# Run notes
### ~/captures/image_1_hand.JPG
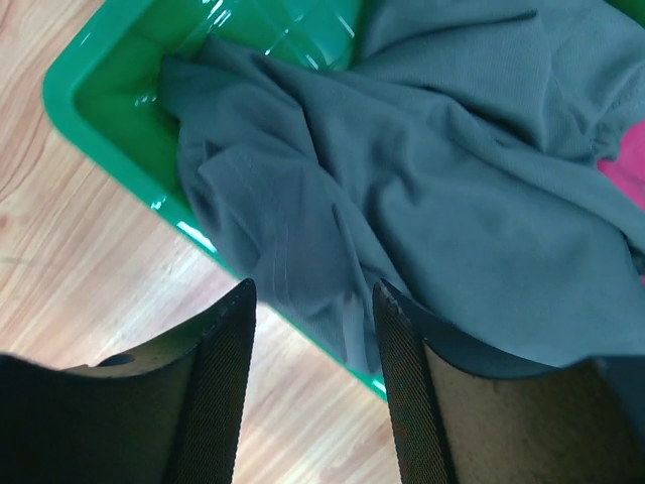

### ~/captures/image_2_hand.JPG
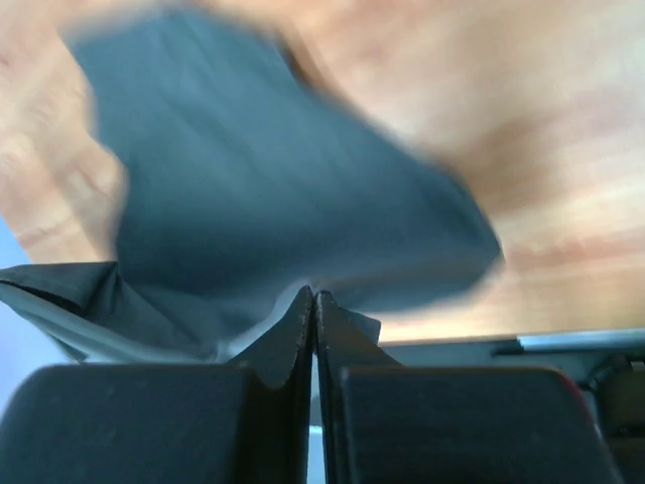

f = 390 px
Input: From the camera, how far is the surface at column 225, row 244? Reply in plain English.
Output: From the viewpoint of this photo, the surface at column 225, row 244 is 43.0 cm away.
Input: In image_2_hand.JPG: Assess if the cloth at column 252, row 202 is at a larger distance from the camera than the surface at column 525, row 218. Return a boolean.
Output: true
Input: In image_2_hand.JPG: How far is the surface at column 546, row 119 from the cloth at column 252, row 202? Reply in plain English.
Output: The actual distance between the surface at column 546, row 119 and the cloth at column 252, row 202 is close to 25.5 cm.
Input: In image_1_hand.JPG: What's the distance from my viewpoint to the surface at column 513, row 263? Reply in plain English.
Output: From the lens, the surface at column 513, row 263 is about 20.9 cm away.
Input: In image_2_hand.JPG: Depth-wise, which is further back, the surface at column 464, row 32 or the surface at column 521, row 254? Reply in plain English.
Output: In terms of distance to the camera, between the surface at column 464, row 32 and the surface at column 521, row 254 the larger belongs to the surface at column 521, row 254.
